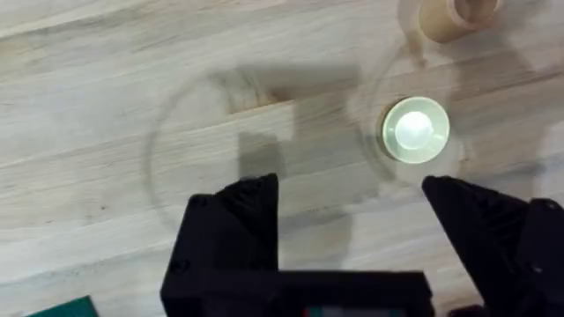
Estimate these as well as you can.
Question: Could you estimate how far point (369, 66) is from the camera in centimetres? Leave out the unit.
Answer: 37.5

Question: Estimate depth: point (356, 123). (Unit: centimetres) Leave out the unit.
Answer: 38.5

Question: What is the true 3D distance from point (356, 123) to point (271, 78) in centimetres? Leave out the unit.
Answer: 11.4

Question: What distance separates point (369, 66) from point (12, 38) in centimetres? Leave out the unit.
Answer: 40.2

Question: What's the 3D distance point (137, 193) to point (456, 48) in centimetres? Leave out the unit.
Answer: 41.4

Question: Along the viewing direction, how far away is point (444, 122) in centimetres? Leave out the unit.
Answer: 37.9

